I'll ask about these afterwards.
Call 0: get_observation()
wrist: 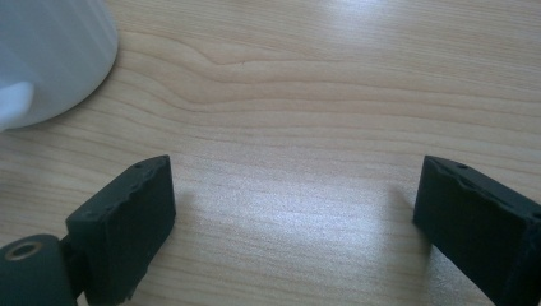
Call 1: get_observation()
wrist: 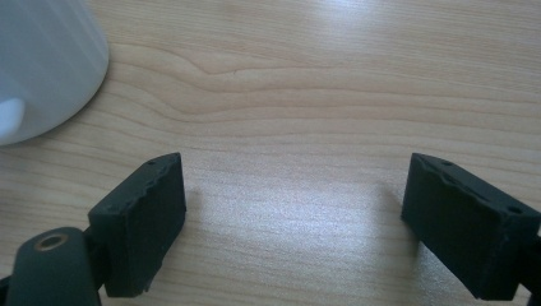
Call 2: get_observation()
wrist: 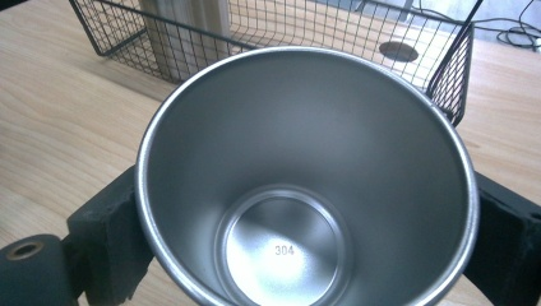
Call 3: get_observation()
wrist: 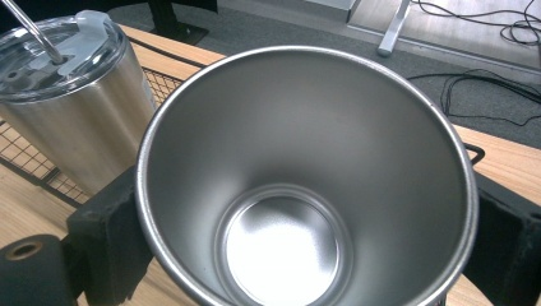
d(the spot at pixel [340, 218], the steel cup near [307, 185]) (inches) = 0.7
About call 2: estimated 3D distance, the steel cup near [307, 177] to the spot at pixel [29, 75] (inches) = 14.6
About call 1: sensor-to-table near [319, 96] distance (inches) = 5.1
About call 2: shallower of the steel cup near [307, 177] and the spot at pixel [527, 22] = steel cup near [307, 177]
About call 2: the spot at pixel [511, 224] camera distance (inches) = 2.4
